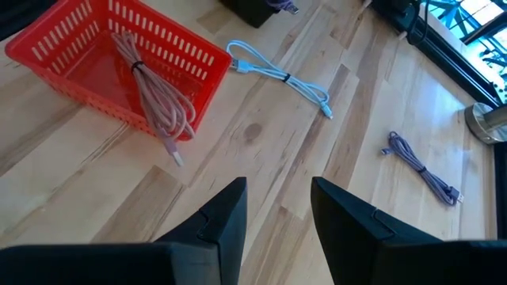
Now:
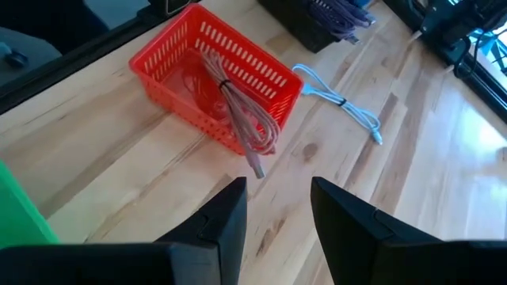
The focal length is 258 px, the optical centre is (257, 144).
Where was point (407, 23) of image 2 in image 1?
out of view
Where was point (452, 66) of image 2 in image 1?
[405, 32]
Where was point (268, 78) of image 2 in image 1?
[195, 58]
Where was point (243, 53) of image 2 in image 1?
[161, 31]
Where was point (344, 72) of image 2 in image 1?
[289, 46]
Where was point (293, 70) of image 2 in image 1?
[228, 47]
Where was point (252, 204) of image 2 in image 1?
[188, 194]
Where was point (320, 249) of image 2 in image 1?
[267, 234]
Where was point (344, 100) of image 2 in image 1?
[287, 75]
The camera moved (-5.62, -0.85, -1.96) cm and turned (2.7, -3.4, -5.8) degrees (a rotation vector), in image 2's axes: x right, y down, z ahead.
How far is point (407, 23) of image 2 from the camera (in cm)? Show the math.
Same point in image 1: out of view, so can't triangulate
Depth ≈ 56.5 cm
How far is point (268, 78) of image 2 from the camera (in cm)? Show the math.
Same point in image 1: (195, 58)
Lens distortion: small
With the camera's turn undone = (195, 58) rotated by (-2.7, 3.4, 5.8) degrees = (220, 67)
Parallax in x = 220 - 268 = -48 px
Pixels from centre = 220 - 257 = -37 px
Depth = (focal length * move right - pixels from centre * move ahead) / parallax = (258 * (-5.62) - (-37) * (-1.96)) / (-48) = (-1449.96 - 72.52) / (-48) = -1522.48 / (-48) = 31.7 cm
